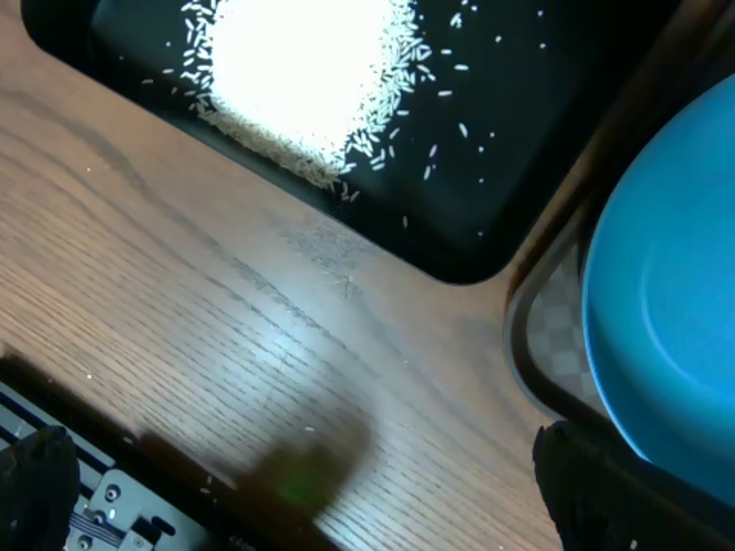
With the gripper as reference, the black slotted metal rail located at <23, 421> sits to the left.
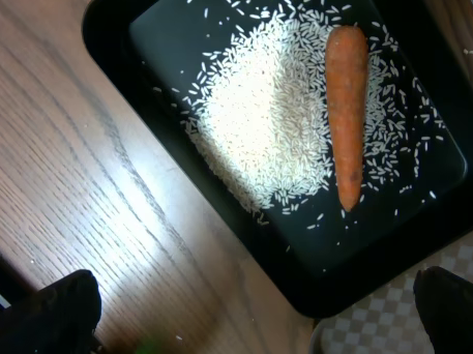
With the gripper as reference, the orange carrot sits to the right.
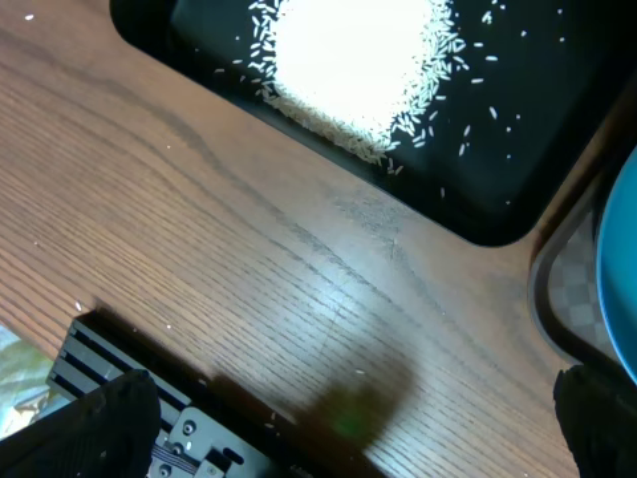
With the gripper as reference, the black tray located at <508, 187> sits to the right.
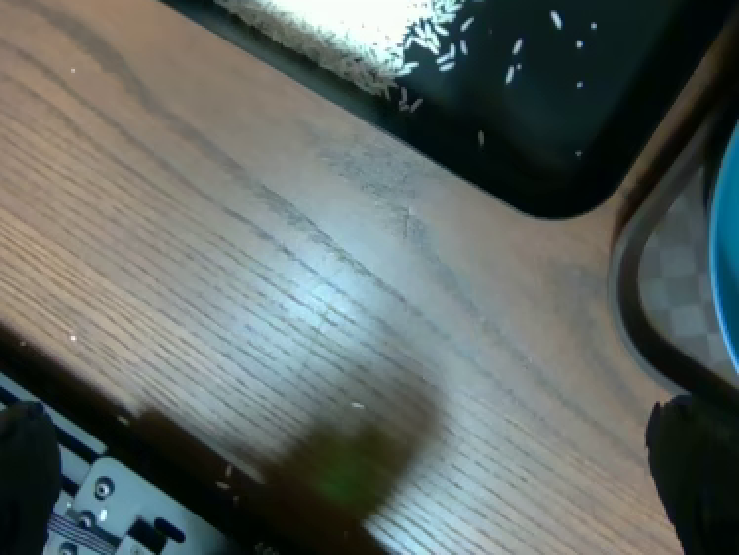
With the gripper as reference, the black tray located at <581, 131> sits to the right.
